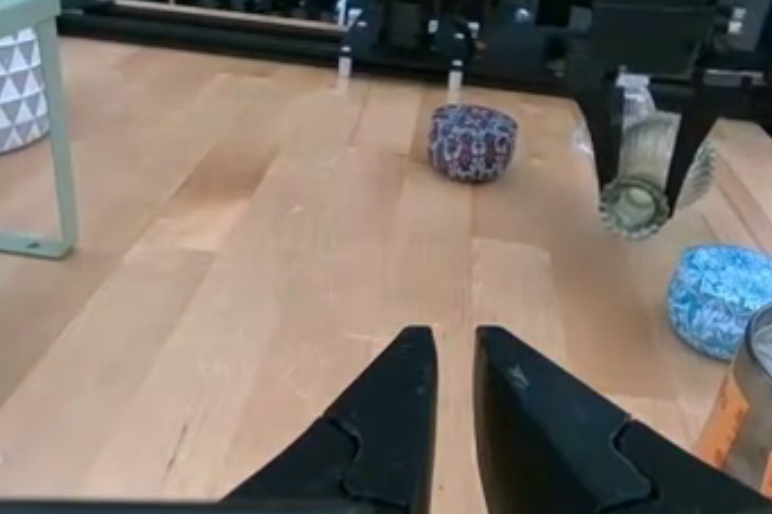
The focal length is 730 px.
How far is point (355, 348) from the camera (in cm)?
35.3
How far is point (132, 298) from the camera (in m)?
0.37
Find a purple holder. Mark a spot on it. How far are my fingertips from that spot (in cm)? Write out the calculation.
Where the fingertips would meet: pixel (449, 358), depth ≈ 11.0 cm
Purple holder: pixel (475, 140), depth ≈ 50.9 cm
Forward = object depth - fingertip depth = 50.9 - 11.0 = 39.9 cm
Right of the fingertips ≈ 5.5 cm
Down from the fingertips ≈ -8.2 cm
Total distance = √(forward² + right² + down²) = √(39.9² + 5.5² + (-8.2)²) = 41.1 cm
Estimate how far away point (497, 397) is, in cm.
8.7
